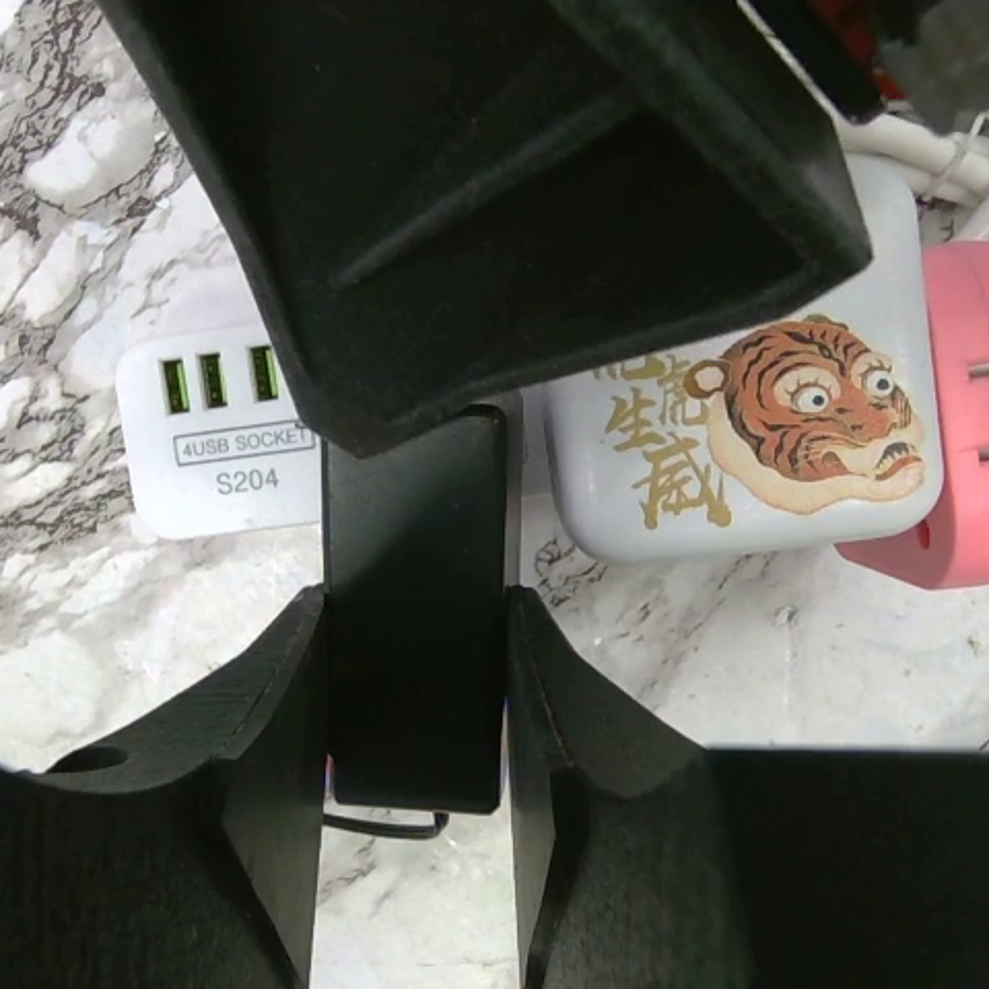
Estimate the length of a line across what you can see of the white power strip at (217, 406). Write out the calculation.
Actual size ~ 4.7 cm
Edges: (207, 332), (234, 530)
Apparent size = sqrt((234 - 207)**2 + (530 - 332)**2) = 200 px
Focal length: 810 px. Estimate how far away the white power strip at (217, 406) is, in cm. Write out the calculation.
Distance from the camera = focal length * actual size / apparent size = 810 * 4.7 / 200 = 19.0 cm
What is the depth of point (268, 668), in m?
0.103
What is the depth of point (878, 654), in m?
0.209
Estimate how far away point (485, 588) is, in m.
0.131
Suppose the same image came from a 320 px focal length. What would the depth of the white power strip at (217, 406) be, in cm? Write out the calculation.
Distance from the camera = focal length * actual size / apparent size = 320 * 4.7 / 200 = 7.5 cm
